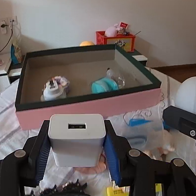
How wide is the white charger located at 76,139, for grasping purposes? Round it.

0.04 m or so.

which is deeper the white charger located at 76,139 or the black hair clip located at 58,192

The black hair clip, it's more distant.

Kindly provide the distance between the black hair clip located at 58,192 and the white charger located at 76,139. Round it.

It comes to 0.12 m.

